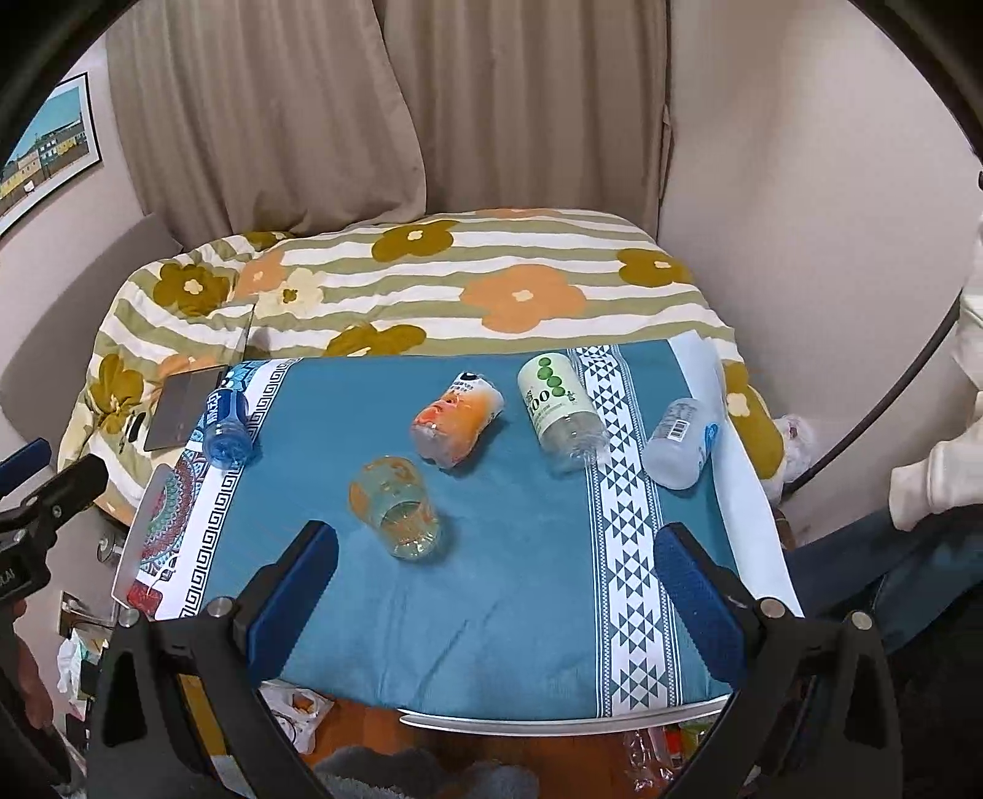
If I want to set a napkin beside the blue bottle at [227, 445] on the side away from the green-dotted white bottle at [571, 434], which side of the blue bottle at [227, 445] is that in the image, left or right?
left
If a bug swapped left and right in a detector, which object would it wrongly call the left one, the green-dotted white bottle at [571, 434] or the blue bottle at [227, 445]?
the green-dotted white bottle
